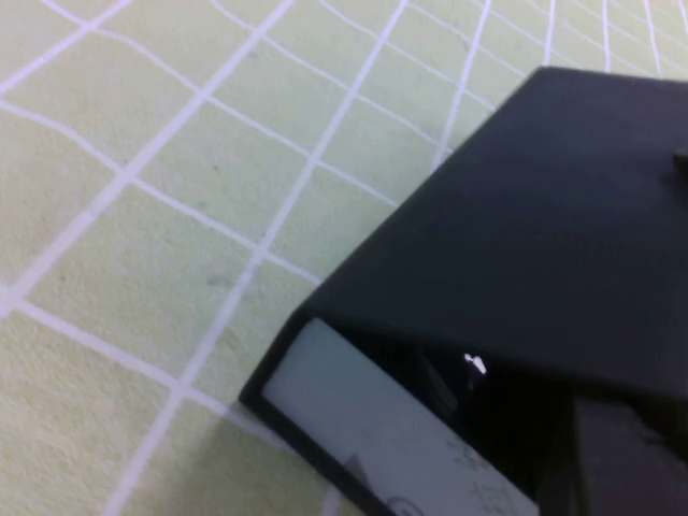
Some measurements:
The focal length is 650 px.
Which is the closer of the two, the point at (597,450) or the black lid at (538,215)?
The point at (597,450).
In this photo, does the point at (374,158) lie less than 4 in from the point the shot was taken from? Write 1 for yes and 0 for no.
0
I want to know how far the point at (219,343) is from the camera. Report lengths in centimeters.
Roughly 15.3 cm.
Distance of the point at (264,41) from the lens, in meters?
Roughly 0.239 m.
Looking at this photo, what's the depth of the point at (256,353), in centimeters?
Roughly 15.5 cm.
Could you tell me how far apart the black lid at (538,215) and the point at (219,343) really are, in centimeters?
Roughly 7.7 cm.
